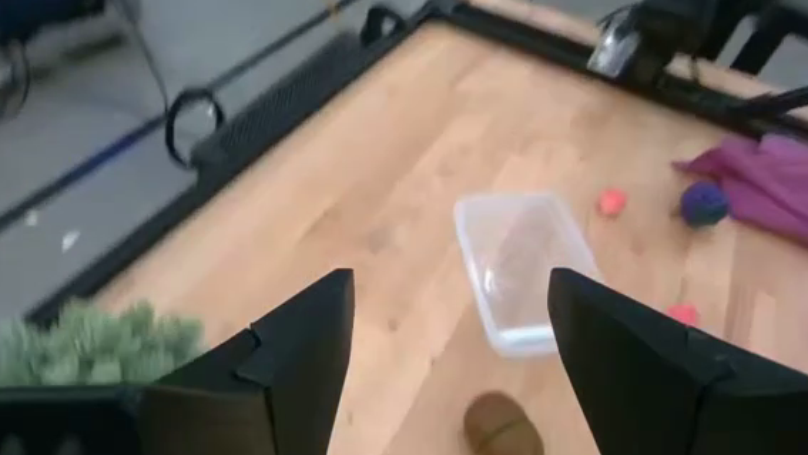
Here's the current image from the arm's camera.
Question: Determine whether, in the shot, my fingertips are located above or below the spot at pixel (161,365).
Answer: above

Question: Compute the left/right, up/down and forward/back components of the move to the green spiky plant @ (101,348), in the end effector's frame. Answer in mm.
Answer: left by 198 millimetres, down by 115 millimetres and forward by 133 millimetres

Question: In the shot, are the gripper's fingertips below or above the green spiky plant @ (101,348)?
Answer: above

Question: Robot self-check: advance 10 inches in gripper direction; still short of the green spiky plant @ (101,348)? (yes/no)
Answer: no

